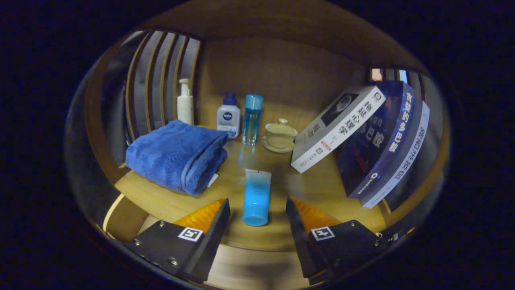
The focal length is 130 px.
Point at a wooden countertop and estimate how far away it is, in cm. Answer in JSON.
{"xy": [314, 189], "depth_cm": 22.5}
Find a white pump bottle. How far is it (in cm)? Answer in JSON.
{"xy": [185, 102], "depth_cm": 27.9}
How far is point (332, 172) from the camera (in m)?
0.28
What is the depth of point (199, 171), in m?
0.17
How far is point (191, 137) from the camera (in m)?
0.21
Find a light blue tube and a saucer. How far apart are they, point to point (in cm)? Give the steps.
Light blue tube: pixel (256, 197), depth ≈ 15.7 cm
Saucer: pixel (280, 151), depth ≈ 30.9 cm
Offset in the image plane ≈ 8.4 cm
Depth offset = 30.9 − 15.7 = 15.2 cm
Total distance = √(offset in the image plane² + depth offset²) = √(8.4² + 15.2²) = 17.4 cm
